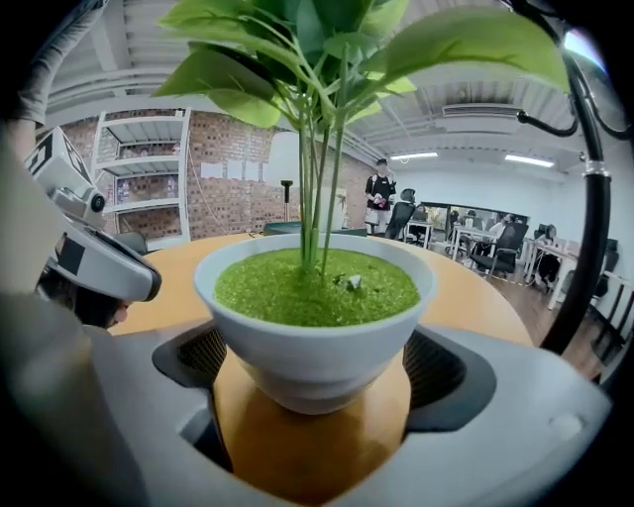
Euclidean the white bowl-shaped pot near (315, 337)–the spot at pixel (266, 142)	9.3 feet
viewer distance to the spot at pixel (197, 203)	5.6 feet
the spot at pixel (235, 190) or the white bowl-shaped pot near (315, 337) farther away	The spot at pixel (235, 190)
